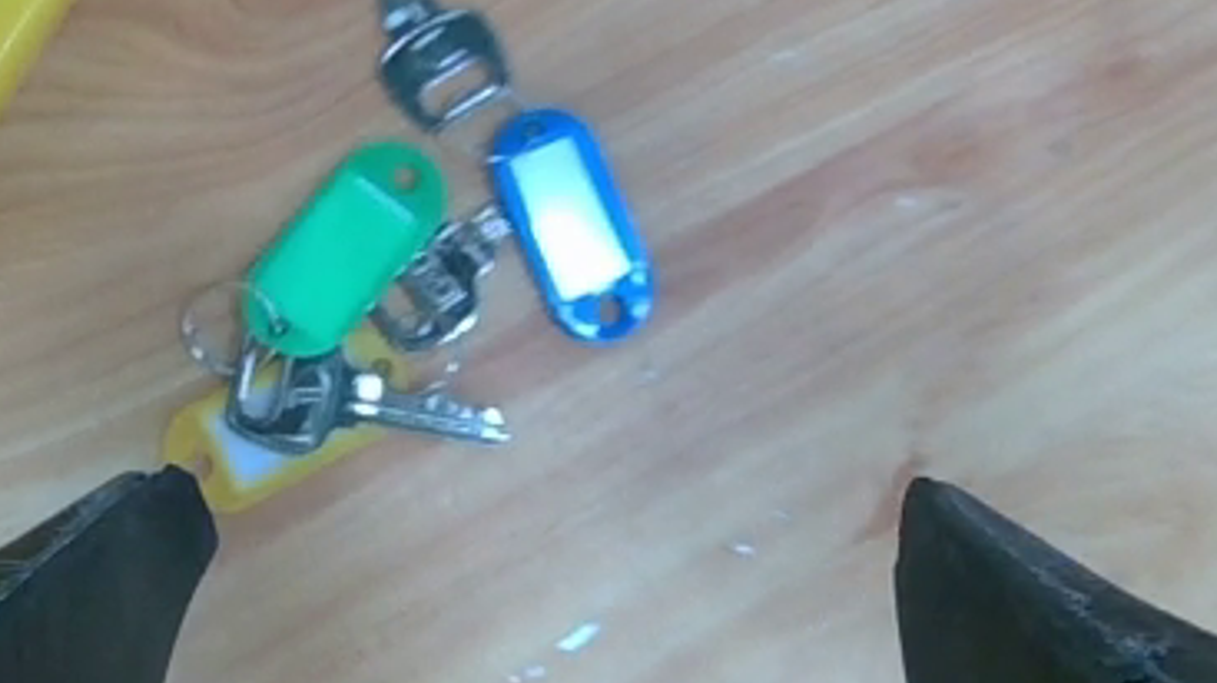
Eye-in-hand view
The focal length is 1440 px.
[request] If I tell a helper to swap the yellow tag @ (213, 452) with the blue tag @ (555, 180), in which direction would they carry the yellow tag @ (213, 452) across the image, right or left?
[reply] Right.
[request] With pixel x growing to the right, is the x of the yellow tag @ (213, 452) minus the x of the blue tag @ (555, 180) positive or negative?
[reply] Negative.
